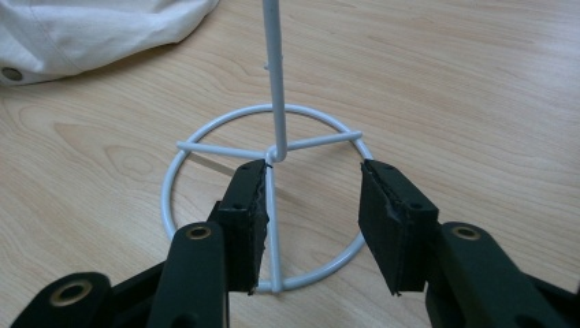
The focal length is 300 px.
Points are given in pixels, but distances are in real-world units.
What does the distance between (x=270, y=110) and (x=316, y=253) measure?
0.12 m

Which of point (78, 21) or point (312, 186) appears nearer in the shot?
point (312, 186)

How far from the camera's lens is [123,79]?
261 millimetres

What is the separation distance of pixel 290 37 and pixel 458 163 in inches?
7.63

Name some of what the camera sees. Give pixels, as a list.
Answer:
- rack (272, 153)

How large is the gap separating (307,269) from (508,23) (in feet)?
1.05

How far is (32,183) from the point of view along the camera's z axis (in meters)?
0.19

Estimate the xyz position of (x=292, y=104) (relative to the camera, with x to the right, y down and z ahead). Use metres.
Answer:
(0.002, -0.045, 0.225)

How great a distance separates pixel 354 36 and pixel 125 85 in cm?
21.7

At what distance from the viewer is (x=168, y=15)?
0.928 ft

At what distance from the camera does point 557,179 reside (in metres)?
0.18

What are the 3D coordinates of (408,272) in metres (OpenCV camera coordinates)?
(0.030, 0.028, 0.076)

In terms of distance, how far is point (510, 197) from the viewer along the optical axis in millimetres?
176

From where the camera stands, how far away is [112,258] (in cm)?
16.1

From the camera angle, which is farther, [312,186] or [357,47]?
[357,47]

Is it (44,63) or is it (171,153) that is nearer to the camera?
(171,153)

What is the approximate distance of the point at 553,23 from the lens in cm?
29.4

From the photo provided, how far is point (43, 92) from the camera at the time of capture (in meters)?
0.25
